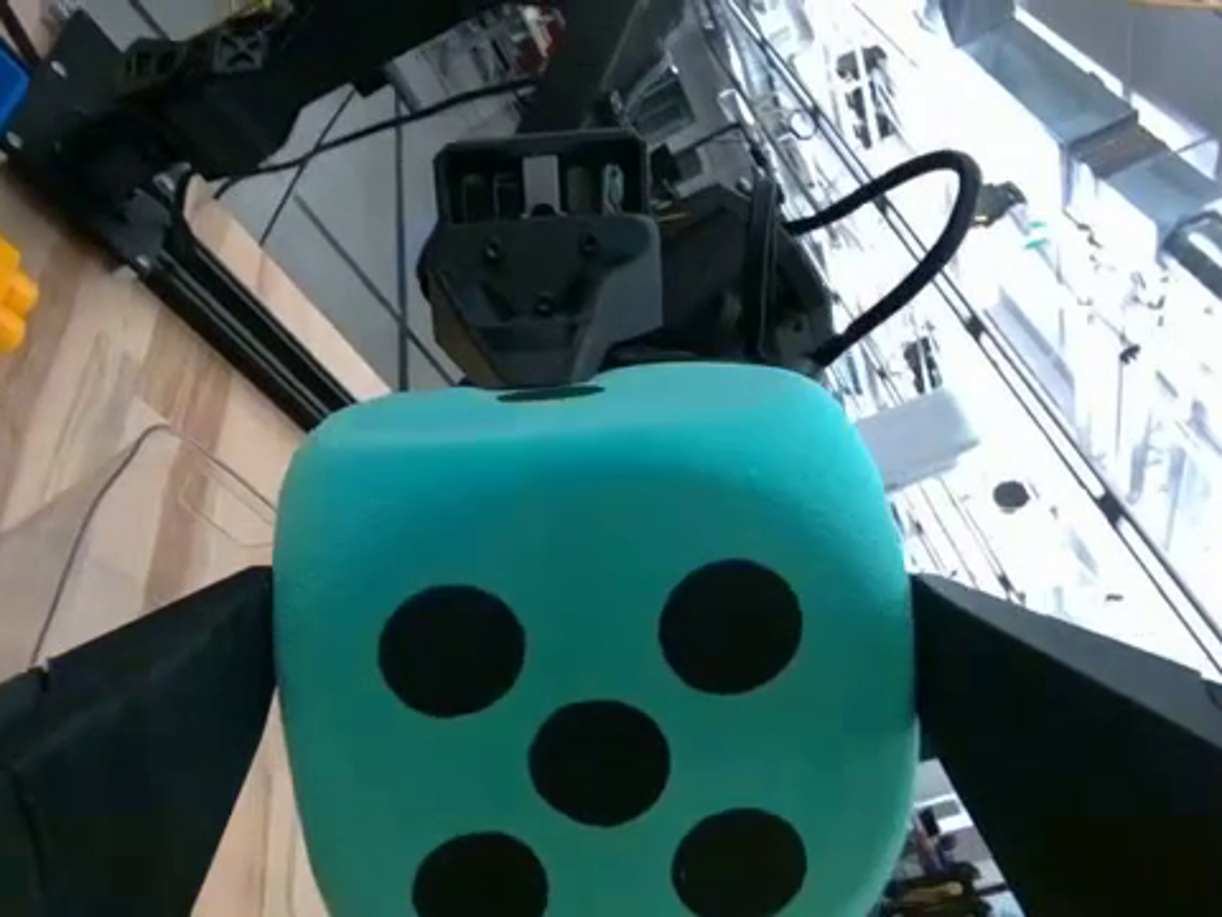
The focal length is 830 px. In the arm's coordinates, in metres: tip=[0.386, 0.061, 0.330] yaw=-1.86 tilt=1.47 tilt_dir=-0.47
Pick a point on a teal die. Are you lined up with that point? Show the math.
Teal die: at (594, 622)
Spot straight below the gripper: (598, 601)
Error right in the image ≈ -0.007 m
Error up in the image ≈ -0.011 m
Image right, in the arm's axes = (cos(yaw), sin(yaw)) = (cos(-1.86), sin(-1.86)) = (-0.285, -0.958)
Image up, in the arm's axes = (-sin(yaw), cos(yaw)) = (0.958, -0.285)
Move = error right * image right + error up * image up = -0.007 * (-0.285, -0.958) + (-0.011) * (0.958, -0.285) = (-0.009, 0.010) m
New position = tip + move = (0.386, 0.061) + (-0.009, 0.010) = (0.377, 0.071) m
Length of the move = sqrt((-0.009)^2 + 0.010^2) = 0.013 m
Lined up (within 0.02 m)? 0.013 < 0.02, so yes
